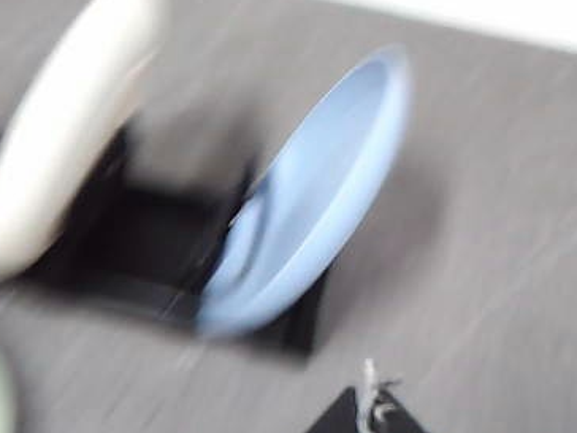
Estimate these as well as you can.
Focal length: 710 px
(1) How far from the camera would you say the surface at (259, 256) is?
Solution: Estimated at 504 mm.
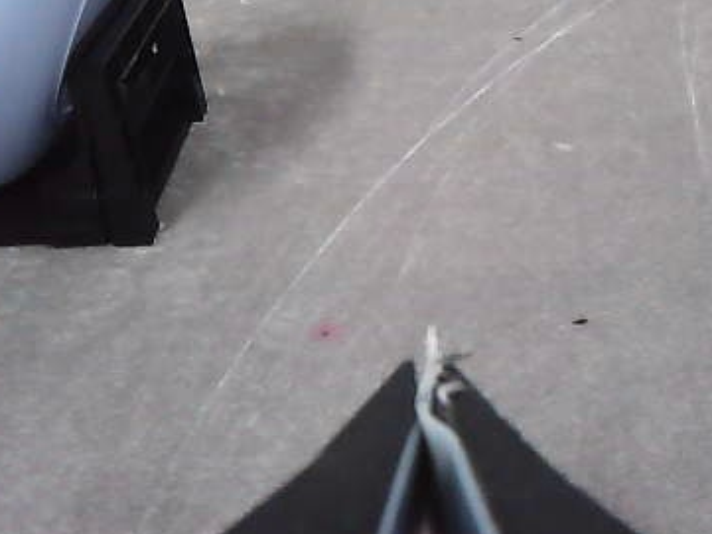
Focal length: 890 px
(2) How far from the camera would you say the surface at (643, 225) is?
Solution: Estimated at 350 mm.
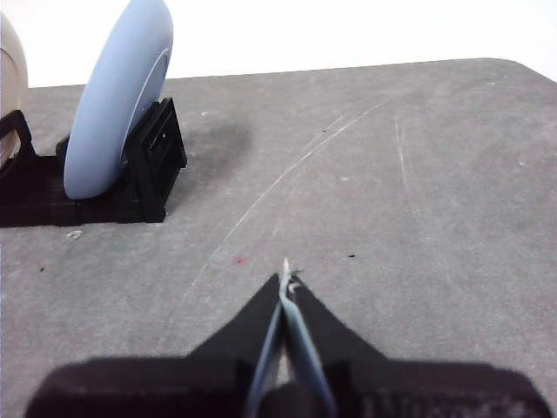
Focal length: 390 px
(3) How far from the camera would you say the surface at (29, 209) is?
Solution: Estimated at 361 mm.
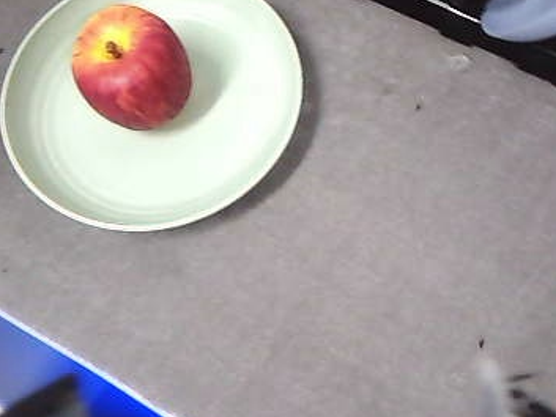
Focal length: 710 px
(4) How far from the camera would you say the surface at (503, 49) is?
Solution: Estimated at 488 mm.
